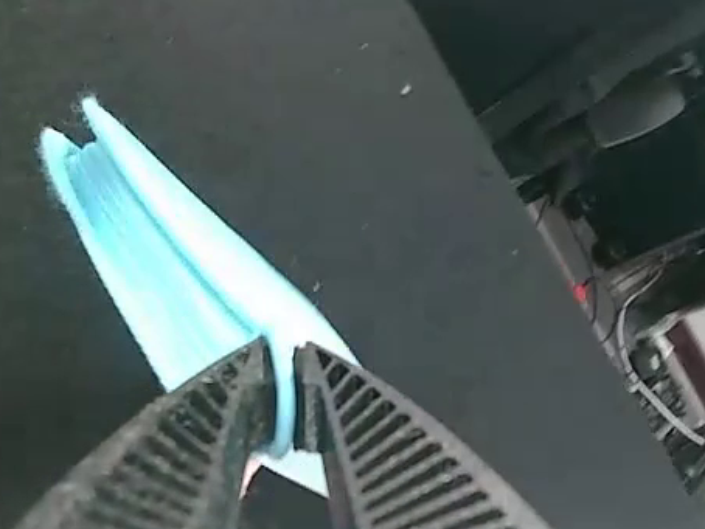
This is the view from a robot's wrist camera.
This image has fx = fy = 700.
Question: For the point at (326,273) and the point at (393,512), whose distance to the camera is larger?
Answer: point at (326,273)

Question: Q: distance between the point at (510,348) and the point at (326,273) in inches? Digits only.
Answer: 5.3

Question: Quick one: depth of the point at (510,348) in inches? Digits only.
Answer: 17.7

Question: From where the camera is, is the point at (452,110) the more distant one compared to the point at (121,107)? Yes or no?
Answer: Yes

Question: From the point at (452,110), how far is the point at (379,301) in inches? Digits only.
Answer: 6.6

